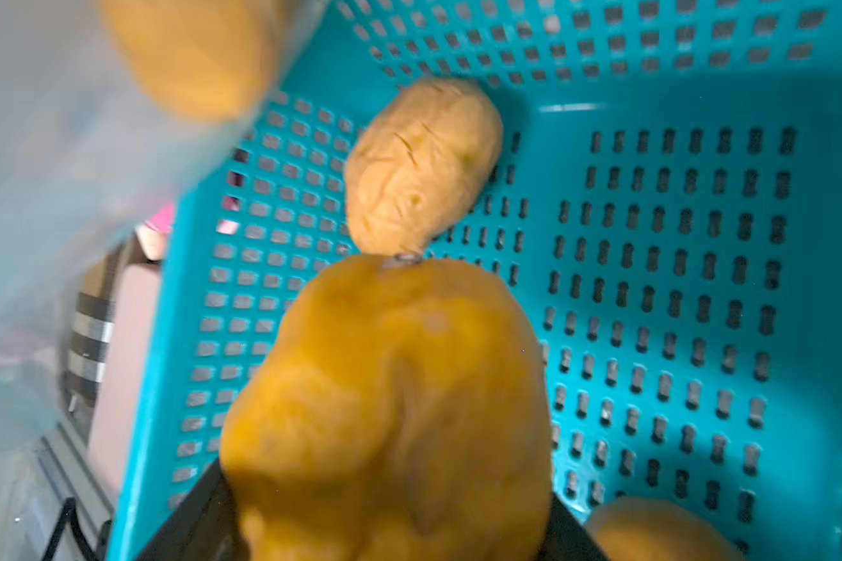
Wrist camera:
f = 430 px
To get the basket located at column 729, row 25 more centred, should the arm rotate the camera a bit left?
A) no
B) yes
A)
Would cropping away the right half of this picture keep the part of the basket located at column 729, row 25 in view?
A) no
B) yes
A)
